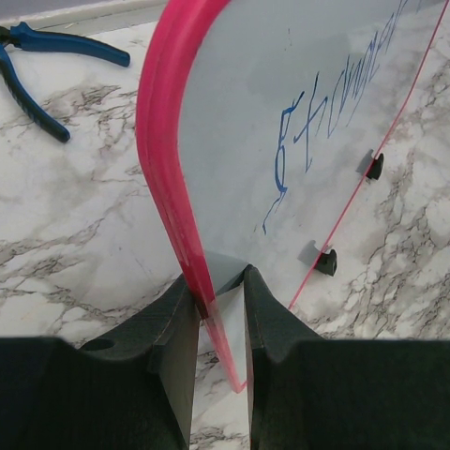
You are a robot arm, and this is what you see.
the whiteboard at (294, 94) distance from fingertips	3.0 inches
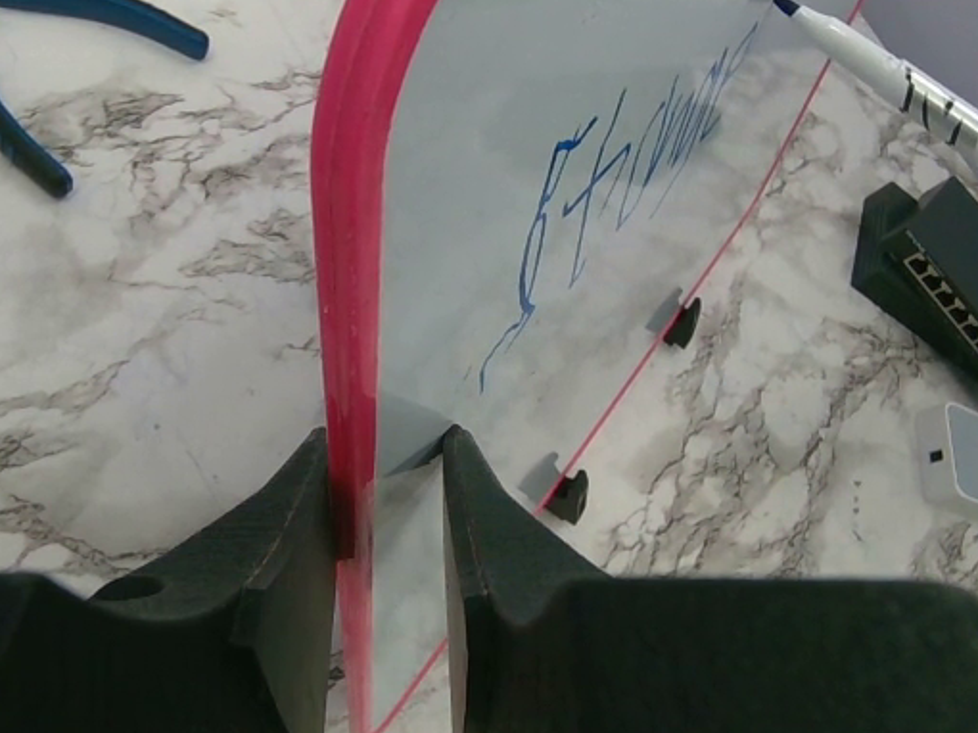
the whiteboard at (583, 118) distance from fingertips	2.8 inches
